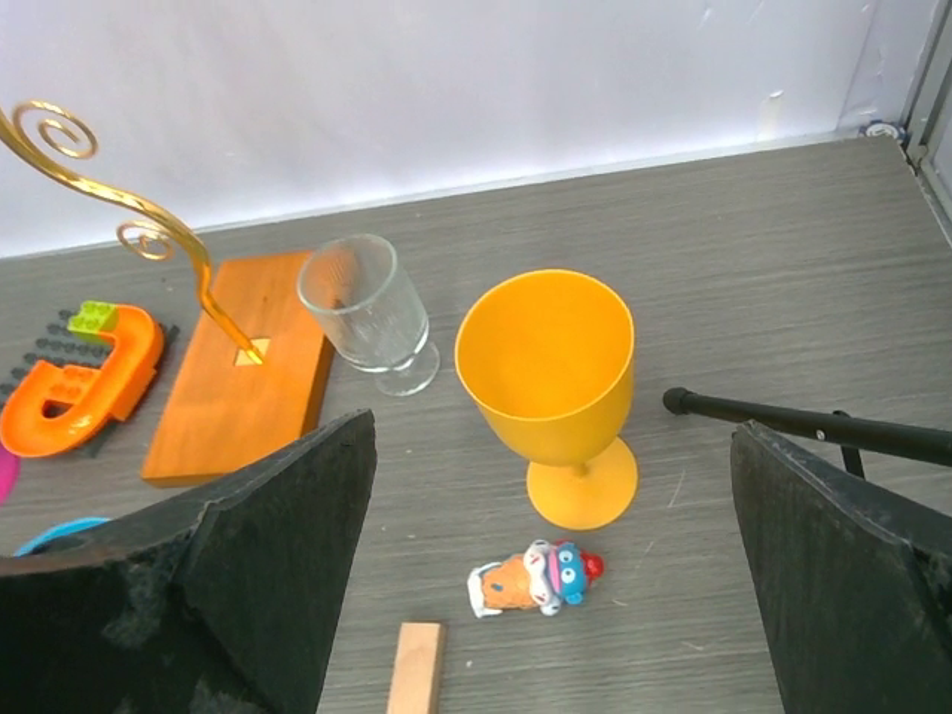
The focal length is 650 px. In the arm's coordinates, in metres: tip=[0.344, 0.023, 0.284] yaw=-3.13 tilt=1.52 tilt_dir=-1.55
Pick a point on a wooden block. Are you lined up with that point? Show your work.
Wooden block: pixel (243, 408)
Where the gripper would land if lowered vertically: (632, 666)
Offset right in the image ≈ -0.279 m
Offset up in the image ≈ 0.182 m
Image right, in the arm's axes = (cos(yaw), sin(yaw)) = (cos(-3.13), sin(-3.13)) = (-1.000, -0.012)
Image up, in the arm's axes = (-sin(yaw), cos(yaw)) = (0.012, -1.000)
Move = offset right × image right + offset up × image up = -0.279 × (-1.000, -0.012) + 0.182 × (0.012, -1.000) = (0.281, -0.179) m
New position = tip + move = (0.344, 0.023) + (0.281, -0.179) = (0.625, -0.156) m
Distance to move = √(0.281² + (-0.179)²) = 0.333 m
Lined up (within 0.02 m)? 0.333 ≥ 0.02, so no
